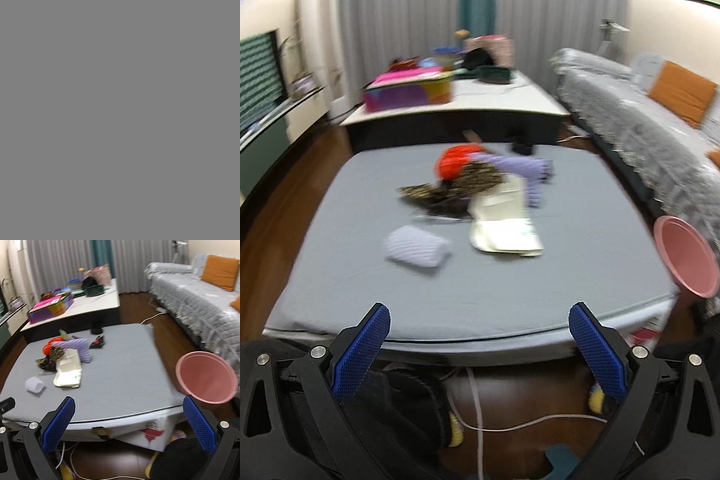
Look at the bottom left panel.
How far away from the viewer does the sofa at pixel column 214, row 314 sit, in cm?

54.9 cm from the camera.

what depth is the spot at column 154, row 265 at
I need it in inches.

It's 57.4 in away.

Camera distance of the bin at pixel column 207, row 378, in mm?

I'd estimate 508 mm.

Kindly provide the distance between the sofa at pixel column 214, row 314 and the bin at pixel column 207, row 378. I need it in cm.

I'd say 35.2 cm.

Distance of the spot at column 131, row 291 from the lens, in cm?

Estimated at 220.9 cm.

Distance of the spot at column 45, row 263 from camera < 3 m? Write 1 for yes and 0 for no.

1

